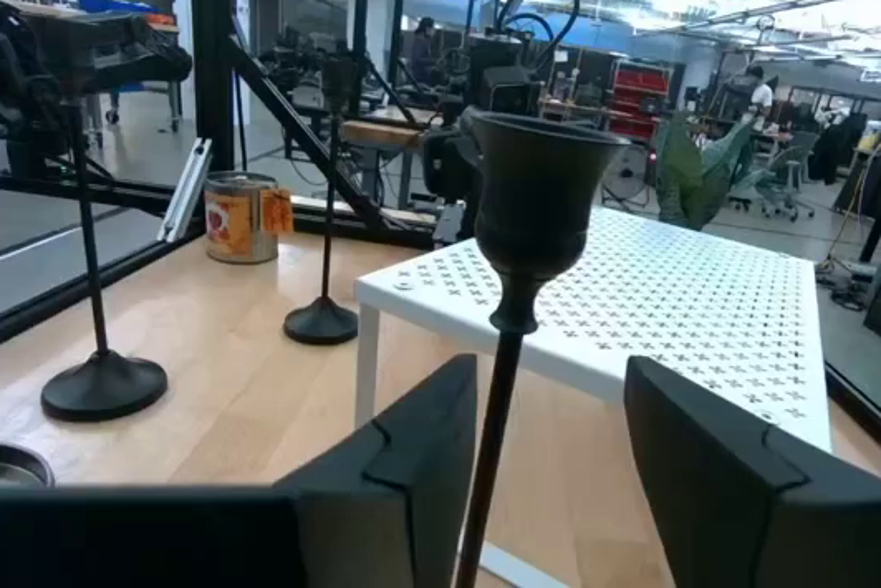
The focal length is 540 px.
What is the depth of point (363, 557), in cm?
4.7
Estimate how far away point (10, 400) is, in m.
0.342
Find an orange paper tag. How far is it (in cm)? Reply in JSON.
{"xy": [275, 199], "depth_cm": 59.5}
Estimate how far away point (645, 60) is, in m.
3.707
